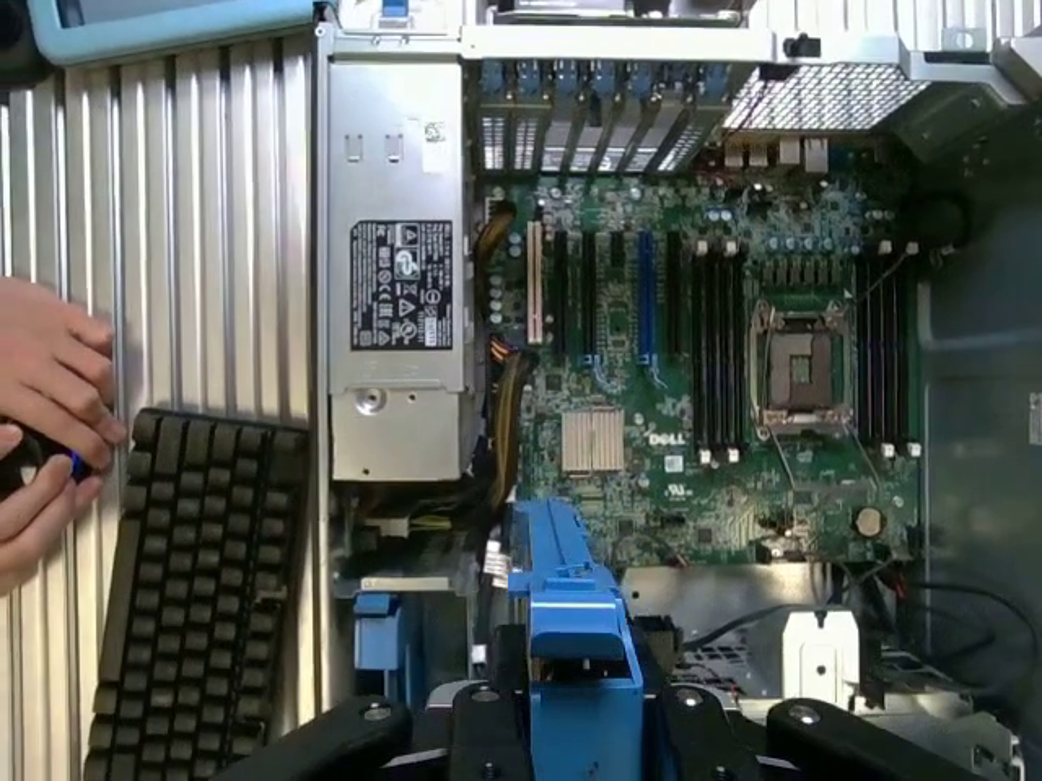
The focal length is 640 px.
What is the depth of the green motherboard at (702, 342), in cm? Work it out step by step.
Physical size: about 28.8 cm
Edge pixels: (696, 174), (710, 561)
Size in pixels = sqrt((710 - 696)^2 + (561 - 174)^2) = 387 px
Depth = focal length * physical size / size in pixels = 640 * 28.8 / 387 = 47.6 cm
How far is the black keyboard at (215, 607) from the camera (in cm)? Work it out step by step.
Physical size: about 12.2 cm
Edge pixels: (110, 592), (283, 617)
Size in pixels = sqrt((283 - 110)^2 + (617 - 592)^2) = 175 px
Depth = focal length * physical size / size in pixels = 640 * 12.2 / 175 = 44.6 cm
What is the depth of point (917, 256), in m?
0.471
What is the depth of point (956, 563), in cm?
44.7
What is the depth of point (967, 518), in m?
0.435
